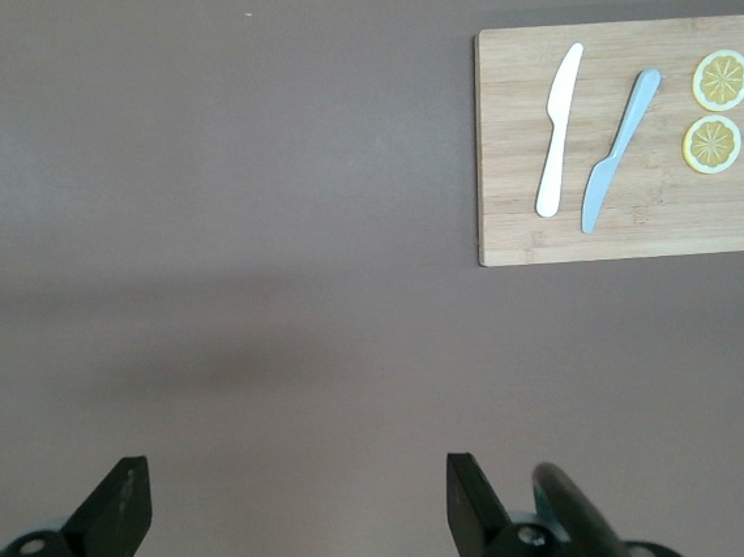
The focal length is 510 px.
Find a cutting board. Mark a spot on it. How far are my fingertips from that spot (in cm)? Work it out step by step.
Where the fingertips would meet: at (297, 462), depth ~ 16.4 cm
Cutting board: at (665, 208), depth ~ 52.5 cm
Ahead = object depth - fingertip depth = 52.5 - 16.4 = 36.1 cm
Right of the fingertips ~ 36.1 cm
Down from the fingertips ~ -13.4 cm
Total distance = sqrt(ahead**2 + right**2 + down**2) = sqrt(36.1**2 + 36.1**2 + (-13.4)**2) = 52.8 cm
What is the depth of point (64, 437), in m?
0.560
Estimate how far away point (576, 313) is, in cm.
55.2
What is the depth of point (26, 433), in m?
0.559
